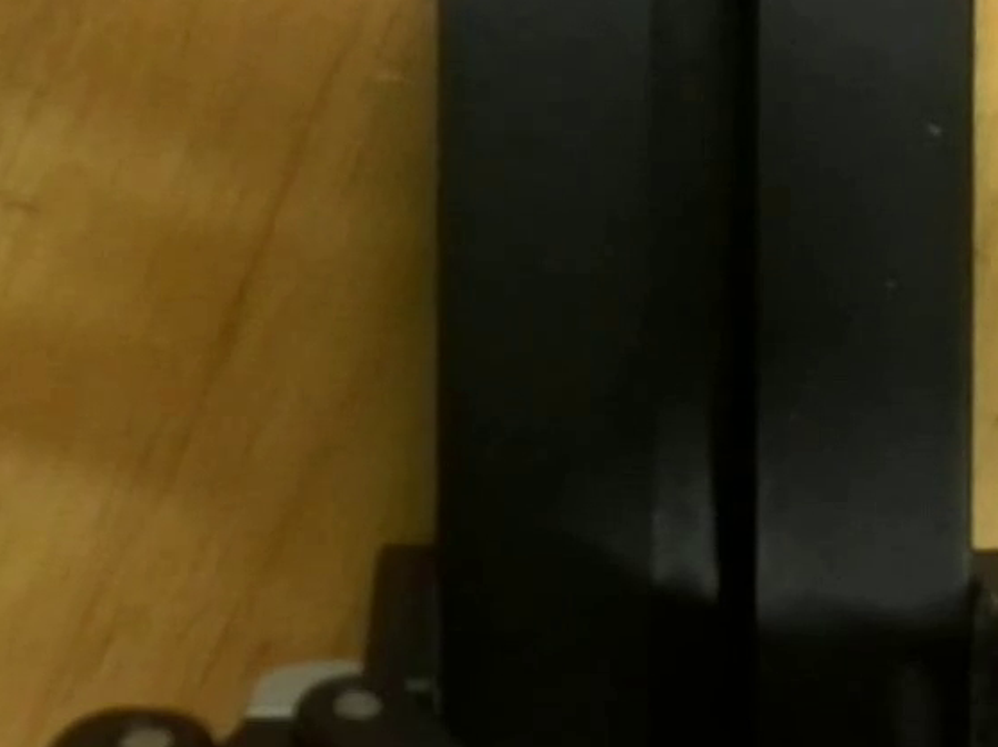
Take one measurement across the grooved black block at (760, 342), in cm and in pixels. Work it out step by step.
Physical span ≈ 5.9 cm
Opposite edges: (440, 342), (968, 342)
Span in pixels = 968 − 440 = 528 px
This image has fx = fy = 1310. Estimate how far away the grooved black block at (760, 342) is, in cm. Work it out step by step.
Distance = focal length × physical span ÷ span in pixels = 1310 × 5.9 ÷ 528 = 14.6 cm
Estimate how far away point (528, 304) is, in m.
0.144
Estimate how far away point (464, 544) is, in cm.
14.6
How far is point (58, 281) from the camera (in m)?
0.168
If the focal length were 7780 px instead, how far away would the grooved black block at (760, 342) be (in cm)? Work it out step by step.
Distance = focal length × physical span ÷ span in pixels = 7780 × 5.9 ÷ 528 = 86.9 cm
